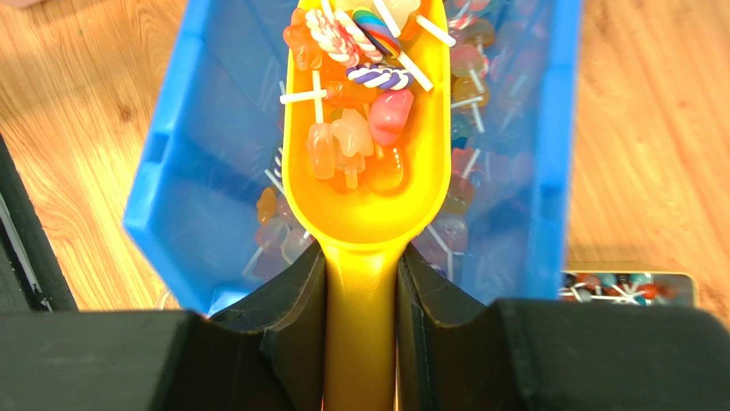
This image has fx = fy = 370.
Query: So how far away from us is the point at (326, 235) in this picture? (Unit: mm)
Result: Close to 114 mm.
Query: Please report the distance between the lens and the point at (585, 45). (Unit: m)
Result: Roughly 0.349 m.
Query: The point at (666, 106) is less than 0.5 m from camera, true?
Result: yep
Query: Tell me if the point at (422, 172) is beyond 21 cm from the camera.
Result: nope
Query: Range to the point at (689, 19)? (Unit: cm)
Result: Around 34.8 cm.
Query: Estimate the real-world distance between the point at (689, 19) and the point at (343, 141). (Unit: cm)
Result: Estimated: 41.8 cm.
